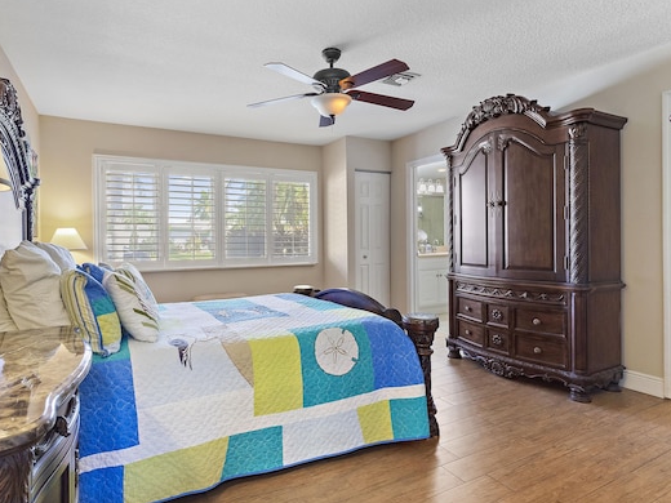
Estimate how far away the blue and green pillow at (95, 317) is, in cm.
189.4
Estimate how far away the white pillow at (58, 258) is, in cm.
244.8
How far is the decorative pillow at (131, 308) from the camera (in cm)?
212.5
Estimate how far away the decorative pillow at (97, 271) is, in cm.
239.1
